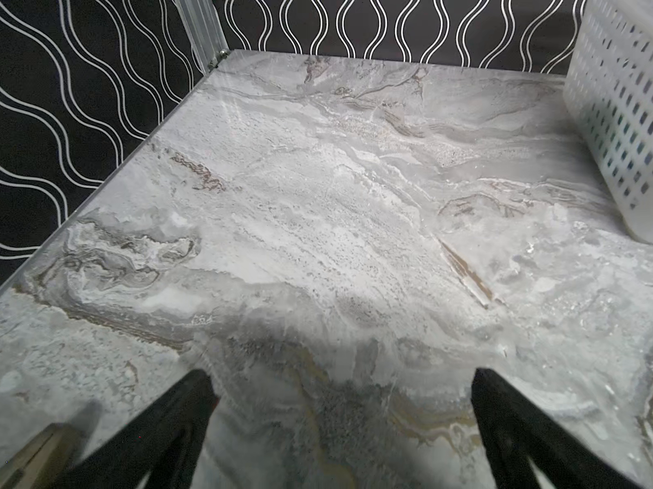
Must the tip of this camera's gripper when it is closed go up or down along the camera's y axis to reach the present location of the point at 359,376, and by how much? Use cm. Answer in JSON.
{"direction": "down", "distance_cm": 1.9}

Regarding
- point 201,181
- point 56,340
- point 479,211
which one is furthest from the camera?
point 201,181

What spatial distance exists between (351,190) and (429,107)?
0.475 ft

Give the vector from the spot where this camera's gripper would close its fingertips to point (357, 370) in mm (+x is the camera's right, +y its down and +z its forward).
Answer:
(10, 17, 52)

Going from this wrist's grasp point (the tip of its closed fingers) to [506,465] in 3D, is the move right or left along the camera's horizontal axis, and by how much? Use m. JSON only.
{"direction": "right", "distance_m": 0.046}

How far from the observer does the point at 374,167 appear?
234 millimetres

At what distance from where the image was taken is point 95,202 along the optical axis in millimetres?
230

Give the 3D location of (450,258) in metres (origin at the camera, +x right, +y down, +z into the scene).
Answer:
(0.085, 0.008, 0.182)

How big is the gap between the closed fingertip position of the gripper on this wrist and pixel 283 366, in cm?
6.4

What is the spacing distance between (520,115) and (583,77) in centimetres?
5.3

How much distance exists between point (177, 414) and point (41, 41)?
0.302 m

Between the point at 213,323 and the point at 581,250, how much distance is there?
247 millimetres

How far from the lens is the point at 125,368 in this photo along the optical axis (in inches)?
6.21

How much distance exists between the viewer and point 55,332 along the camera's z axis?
0.171 meters

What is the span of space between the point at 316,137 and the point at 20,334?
238mm

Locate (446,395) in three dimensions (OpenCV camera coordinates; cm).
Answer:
(6.2, 7.2, 13.9)

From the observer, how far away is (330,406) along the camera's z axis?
5.54 inches

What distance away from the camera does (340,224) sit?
20.3cm

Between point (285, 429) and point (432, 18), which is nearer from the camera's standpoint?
point (285, 429)

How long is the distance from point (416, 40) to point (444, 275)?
0.339m

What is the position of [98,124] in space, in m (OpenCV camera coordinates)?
(-0.214, -0.107, 0.269)

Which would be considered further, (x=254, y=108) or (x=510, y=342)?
(x=254, y=108)

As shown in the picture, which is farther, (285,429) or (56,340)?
(56,340)

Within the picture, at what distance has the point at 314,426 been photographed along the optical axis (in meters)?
0.137

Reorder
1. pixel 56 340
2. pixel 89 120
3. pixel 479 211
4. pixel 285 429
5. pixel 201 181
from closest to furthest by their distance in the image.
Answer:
pixel 285 429, pixel 56 340, pixel 479 211, pixel 201 181, pixel 89 120

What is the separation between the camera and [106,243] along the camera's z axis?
20.6cm

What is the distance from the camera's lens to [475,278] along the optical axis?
173 mm
